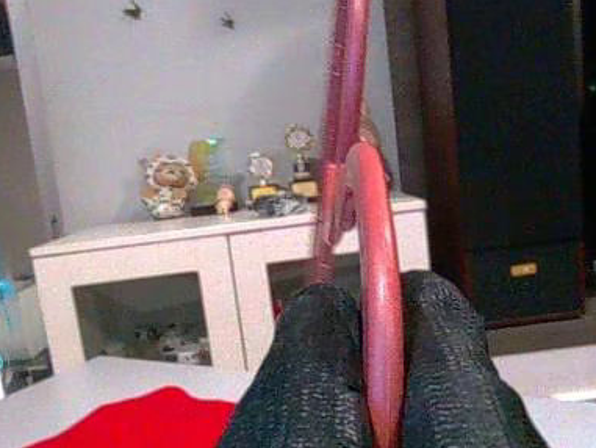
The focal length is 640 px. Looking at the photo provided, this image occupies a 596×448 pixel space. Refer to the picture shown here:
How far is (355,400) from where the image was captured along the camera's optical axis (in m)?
0.066

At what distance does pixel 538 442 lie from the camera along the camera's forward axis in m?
0.061

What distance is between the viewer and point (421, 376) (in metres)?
0.069

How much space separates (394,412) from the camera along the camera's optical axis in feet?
0.223

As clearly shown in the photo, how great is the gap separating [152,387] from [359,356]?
83.8 centimetres

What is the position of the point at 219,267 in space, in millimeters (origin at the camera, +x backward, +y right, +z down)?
(-1166, -145, 81)

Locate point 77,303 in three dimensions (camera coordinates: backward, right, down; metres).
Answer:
(-1.178, -0.412, 0.149)

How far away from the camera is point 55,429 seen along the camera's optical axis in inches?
29.42

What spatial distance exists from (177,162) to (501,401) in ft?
4.821

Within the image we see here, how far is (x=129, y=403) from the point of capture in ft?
2.565

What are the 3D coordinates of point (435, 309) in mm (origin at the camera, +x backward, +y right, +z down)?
(-80, 18, 11)

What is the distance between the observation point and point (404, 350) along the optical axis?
75 mm

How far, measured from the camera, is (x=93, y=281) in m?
1.173

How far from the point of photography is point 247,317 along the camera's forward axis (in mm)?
1171
